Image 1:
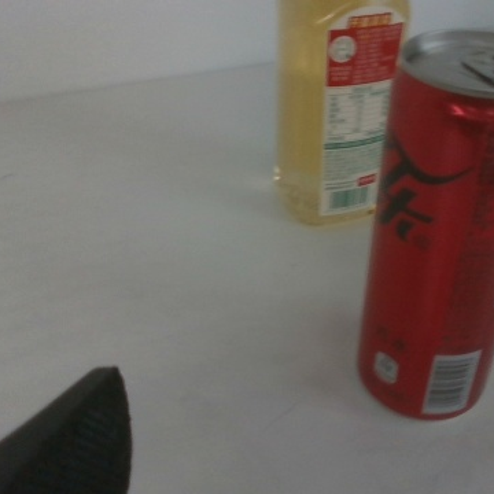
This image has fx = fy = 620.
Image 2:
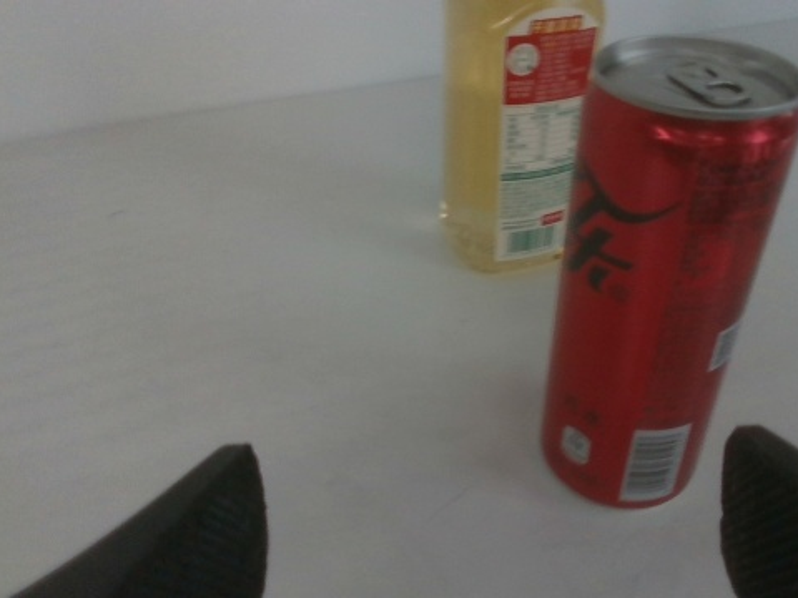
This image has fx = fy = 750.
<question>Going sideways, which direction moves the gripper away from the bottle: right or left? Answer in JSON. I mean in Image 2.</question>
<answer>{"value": "left"}</answer>
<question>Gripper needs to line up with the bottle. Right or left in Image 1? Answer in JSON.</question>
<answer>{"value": "right"}</answer>
